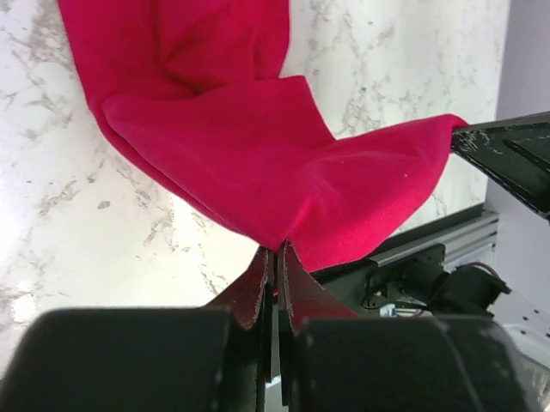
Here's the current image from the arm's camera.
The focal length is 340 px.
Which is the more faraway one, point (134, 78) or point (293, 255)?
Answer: Point (134, 78)
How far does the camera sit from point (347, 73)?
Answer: About 42.4 centimeters
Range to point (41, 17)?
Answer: About 25.5 centimeters
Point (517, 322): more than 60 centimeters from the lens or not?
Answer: No
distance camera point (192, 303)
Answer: About 38.0 centimeters
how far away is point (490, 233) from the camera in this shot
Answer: About 72.6 centimeters
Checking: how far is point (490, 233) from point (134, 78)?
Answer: About 74.8 centimeters
